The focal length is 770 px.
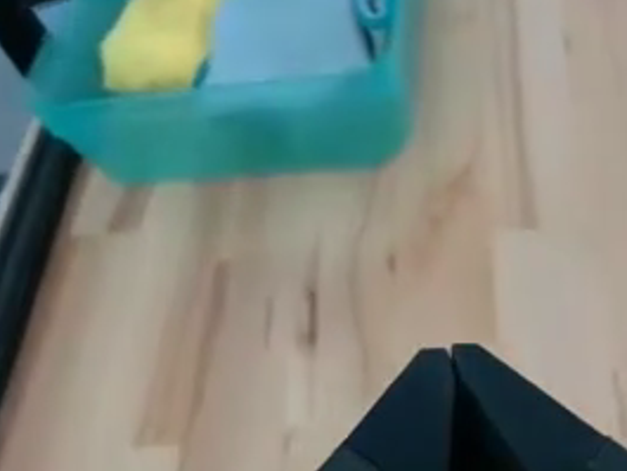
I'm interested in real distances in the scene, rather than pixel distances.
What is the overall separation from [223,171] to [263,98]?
2.38 inches

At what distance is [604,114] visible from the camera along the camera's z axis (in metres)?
0.355

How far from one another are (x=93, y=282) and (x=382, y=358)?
0.514ft

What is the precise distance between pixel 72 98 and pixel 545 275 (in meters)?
0.261

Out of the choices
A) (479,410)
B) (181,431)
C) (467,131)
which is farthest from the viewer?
(467,131)

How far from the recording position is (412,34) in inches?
15.79

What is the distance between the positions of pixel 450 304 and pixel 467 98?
120mm

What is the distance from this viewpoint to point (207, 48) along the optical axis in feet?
1.393

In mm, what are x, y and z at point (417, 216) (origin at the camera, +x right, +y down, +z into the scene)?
(49, -9, 353)

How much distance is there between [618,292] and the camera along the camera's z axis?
0.301 meters

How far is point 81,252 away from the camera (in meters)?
0.402

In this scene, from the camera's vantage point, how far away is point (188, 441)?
0.321m

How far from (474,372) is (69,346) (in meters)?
0.307

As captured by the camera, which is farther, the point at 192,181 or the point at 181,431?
the point at 192,181

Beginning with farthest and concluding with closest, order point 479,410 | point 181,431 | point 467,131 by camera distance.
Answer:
point 467,131 → point 181,431 → point 479,410

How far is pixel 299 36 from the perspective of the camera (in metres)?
0.395

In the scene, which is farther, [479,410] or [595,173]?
[595,173]

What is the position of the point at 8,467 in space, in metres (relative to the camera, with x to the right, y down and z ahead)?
(-0.131, 0.100, 0.339)

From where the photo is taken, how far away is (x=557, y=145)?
35.2 centimetres

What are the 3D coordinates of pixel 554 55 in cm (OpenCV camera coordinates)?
(12.4, -9.2, 38.5)

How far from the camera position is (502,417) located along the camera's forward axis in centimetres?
7.9

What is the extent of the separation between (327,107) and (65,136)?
0.448ft

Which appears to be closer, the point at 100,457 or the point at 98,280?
the point at 100,457
